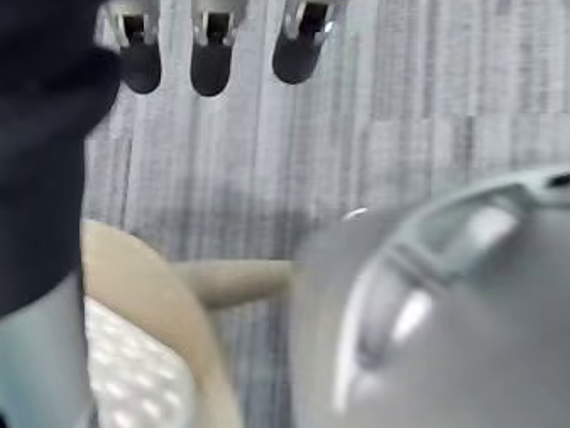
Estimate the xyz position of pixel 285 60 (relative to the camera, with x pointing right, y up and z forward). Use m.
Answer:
(0.000, 0.053, 0.172)

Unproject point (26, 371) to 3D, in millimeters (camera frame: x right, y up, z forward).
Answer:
(-36, -22, 69)

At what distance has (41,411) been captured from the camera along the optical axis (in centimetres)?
7.4

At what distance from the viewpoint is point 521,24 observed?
532 millimetres

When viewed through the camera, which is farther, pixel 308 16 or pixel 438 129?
pixel 438 129

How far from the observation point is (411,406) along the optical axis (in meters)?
0.123

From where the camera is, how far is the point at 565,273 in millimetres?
127

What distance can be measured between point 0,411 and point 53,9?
56mm

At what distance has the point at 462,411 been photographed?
11.3 cm

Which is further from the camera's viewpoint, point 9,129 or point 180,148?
point 180,148

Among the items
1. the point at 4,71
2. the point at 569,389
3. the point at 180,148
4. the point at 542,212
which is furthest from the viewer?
the point at 180,148

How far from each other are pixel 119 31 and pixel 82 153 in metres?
0.092

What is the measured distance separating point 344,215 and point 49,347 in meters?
0.513

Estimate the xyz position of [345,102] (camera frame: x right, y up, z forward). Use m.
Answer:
(0.067, 0.126, 0.578)

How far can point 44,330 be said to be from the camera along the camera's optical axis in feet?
0.223

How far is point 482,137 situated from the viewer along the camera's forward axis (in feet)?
1.768

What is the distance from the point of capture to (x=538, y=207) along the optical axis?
0.161 metres

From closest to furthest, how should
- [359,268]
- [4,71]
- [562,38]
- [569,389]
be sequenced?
[4,71] → [569,389] → [359,268] → [562,38]

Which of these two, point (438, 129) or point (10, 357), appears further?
point (438, 129)

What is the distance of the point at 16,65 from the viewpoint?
1.86 inches

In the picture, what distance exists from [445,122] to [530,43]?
107 millimetres

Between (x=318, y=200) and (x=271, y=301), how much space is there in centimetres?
12.4

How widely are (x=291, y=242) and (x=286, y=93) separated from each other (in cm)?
17.3
